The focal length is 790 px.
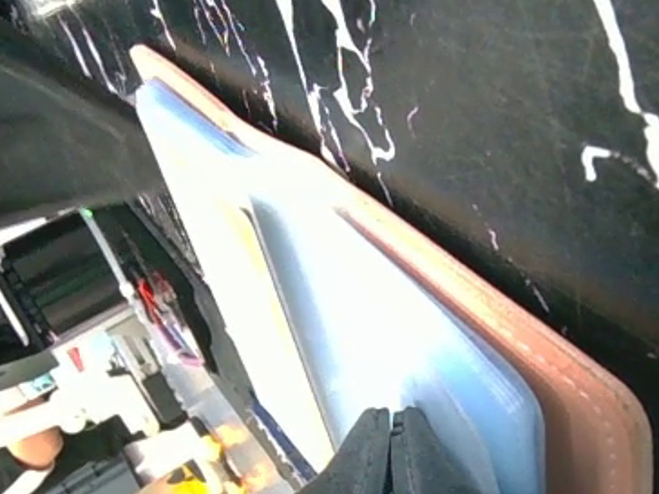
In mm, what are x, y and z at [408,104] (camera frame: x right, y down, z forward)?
(10, -17, 97)

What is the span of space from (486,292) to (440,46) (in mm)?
31

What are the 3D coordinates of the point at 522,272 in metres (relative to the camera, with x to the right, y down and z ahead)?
(0.023, 0.003, 0.092)

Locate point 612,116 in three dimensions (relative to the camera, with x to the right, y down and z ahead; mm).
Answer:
(24, -11, 66)

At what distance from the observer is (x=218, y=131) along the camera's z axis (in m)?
0.166

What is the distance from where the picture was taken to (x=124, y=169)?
213 mm

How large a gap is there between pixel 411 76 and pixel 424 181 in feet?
0.051

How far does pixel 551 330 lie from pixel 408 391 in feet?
0.132

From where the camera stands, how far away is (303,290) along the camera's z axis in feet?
0.508

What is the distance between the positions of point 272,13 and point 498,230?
0.170 ft

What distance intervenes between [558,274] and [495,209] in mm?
11

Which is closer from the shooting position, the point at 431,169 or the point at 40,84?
the point at 431,169

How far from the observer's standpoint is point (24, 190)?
0.208m

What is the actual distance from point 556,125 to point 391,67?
0.093ft

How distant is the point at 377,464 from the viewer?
0.108 metres

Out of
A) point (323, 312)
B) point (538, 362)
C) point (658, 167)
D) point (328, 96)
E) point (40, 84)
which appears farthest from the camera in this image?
point (40, 84)

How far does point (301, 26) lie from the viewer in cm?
11.3

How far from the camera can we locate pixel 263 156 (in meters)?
0.148

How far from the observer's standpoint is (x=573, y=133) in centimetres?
7.1

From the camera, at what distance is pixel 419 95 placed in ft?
0.306

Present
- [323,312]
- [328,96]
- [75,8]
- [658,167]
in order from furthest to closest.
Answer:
[75,8] > [323,312] > [328,96] > [658,167]

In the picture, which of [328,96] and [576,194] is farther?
[328,96]
